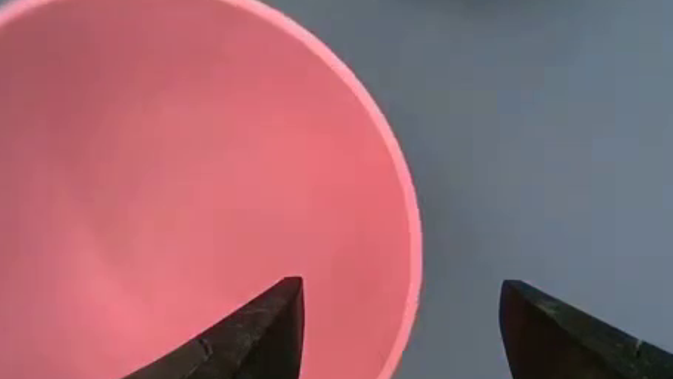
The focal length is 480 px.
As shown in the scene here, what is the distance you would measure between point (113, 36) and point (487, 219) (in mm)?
158

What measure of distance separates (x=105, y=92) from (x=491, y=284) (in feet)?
0.561

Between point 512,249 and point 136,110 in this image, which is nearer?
point 136,110

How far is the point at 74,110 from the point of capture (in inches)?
6.19

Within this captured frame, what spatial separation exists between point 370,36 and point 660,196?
5.67 inches

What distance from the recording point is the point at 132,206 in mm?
180

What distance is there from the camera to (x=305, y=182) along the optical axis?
0.566 feet

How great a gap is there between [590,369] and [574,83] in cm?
16.5

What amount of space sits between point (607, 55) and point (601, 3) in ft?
0.069

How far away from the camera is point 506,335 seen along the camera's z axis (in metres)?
0.095

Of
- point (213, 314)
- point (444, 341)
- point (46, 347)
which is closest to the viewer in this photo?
point (46, 347)

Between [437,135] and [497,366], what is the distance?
0.111 metres

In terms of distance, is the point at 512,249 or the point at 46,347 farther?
the point at 512,249

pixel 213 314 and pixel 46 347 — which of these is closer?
pixel 46 347

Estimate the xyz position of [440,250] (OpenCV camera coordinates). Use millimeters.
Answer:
(47, 28, 214)

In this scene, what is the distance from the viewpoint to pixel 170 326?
0.597 ft

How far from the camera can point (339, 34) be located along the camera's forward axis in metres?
0.210

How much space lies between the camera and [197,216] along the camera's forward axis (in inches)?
7.20

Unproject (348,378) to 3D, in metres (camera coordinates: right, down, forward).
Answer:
(0.004, 0.057, 0.141)

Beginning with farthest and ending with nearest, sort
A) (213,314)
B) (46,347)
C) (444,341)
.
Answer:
1. (444,341)
2. (213,314)
3. (46,347)

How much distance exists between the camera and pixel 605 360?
0.063 metres

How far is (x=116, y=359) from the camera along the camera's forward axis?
16.9 centimetres

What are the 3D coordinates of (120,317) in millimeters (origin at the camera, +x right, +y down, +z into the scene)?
(-79, 47, 176)
